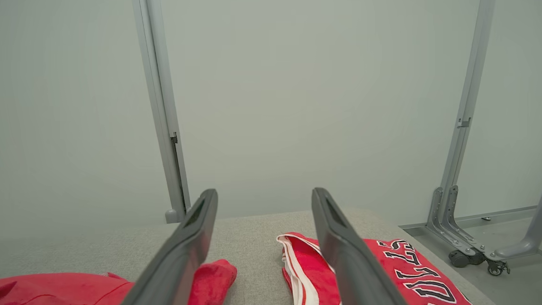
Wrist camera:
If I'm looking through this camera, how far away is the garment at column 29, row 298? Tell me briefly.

Around 20.3 cm.

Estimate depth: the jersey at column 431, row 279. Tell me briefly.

26.7 cm or so.

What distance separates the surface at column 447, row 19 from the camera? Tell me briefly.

Maybe 78.8 cm.

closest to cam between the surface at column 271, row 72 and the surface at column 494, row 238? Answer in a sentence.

It looks like the surface at column 271, row 72 is nearer.

